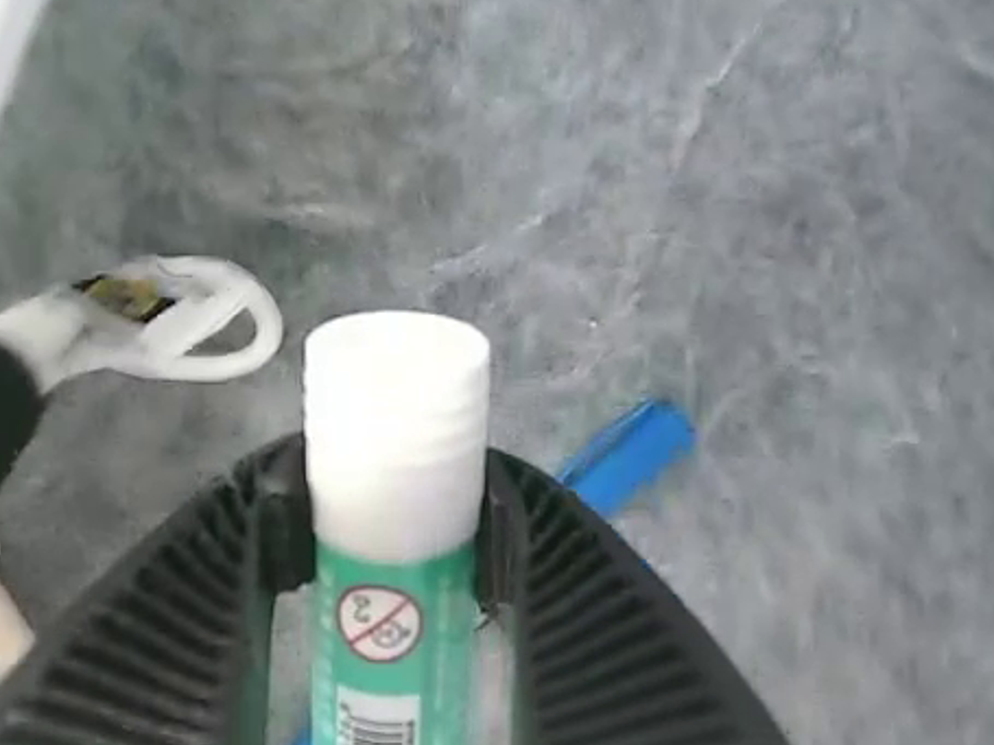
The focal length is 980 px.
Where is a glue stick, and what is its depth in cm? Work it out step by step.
Location: (396, 414)
Edge pixels: (317, 575), (472, 575)
Size in the image = 472 − 317 = 155 px
Real size ≈ 1.9 cm
Depth = focal length × real size / size in the image = 980 × 1.9 / 155 = 12.0 cm
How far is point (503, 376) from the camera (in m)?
0.237
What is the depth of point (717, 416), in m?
0.238
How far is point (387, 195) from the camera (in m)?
0.229
